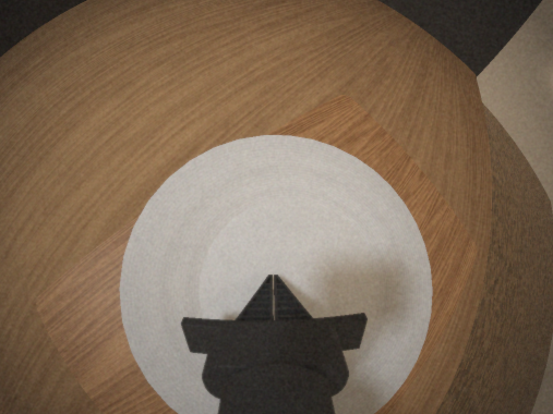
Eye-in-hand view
**Not the pixel distance, the real one: how far is the plate at (287, 233) from pixel (166, 63), in millimetres? Digits only.**
228

**I need to know which of pixel (166, 63) and the plate at (287, 233) is farther from the camera.**
pixel (166, 63)

**i need the depth for pixel (435, 180)
Measure in millimetres. Digits only.**
240

